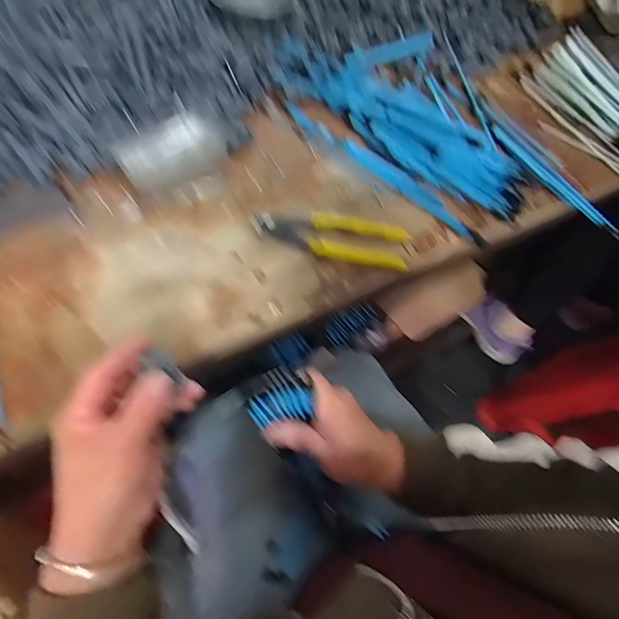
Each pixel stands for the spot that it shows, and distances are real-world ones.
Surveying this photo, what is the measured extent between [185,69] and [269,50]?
0.419ft

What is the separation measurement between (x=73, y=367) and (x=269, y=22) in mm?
560

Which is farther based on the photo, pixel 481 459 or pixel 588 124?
pixel 588 124

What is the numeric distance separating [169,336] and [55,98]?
13.50 inches

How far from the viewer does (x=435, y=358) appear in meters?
1.148

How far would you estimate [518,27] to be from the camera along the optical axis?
0.608 m

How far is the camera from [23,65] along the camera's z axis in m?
0.453

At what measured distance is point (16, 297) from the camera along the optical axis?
0.360 m

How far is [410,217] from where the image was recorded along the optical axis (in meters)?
0.432

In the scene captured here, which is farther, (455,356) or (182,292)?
(455,356)

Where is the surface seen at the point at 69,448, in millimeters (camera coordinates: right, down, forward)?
(-143, 83, 223)

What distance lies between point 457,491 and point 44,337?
15.28 inches

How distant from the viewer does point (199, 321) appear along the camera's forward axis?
365 millimetres

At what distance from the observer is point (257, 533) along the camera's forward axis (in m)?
0.410

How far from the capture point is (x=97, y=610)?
0.224 meters

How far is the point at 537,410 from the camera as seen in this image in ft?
3.241

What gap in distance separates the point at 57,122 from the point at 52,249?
171 millimetres

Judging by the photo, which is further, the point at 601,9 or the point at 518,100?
the point at 601,9

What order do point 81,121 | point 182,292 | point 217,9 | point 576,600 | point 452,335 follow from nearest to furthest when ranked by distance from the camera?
point 576,600
point 182,292
point 81,121
point 217,9
point 452,335

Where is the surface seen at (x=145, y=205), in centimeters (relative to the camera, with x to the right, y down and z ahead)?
(-18.5, -11.7, 42.2)

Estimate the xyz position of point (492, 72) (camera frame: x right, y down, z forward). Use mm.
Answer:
(277, -359, 565)

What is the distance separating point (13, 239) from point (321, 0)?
563mm

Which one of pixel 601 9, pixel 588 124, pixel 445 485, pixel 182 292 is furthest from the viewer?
pixel 601 9
